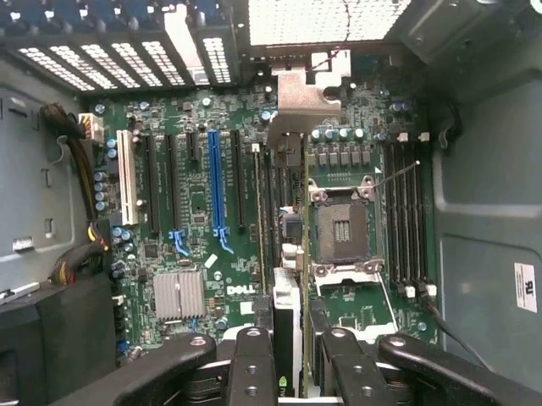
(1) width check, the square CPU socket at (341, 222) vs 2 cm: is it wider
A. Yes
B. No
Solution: A
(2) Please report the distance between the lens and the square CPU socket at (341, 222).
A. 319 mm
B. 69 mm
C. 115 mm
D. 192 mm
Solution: A
